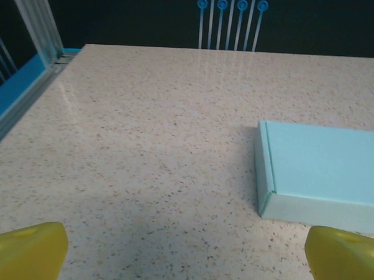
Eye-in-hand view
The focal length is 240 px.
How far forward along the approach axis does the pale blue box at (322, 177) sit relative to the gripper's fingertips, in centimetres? I'd say 12.0 cm.
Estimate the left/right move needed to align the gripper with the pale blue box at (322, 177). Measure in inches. Just about 5.0 in right.
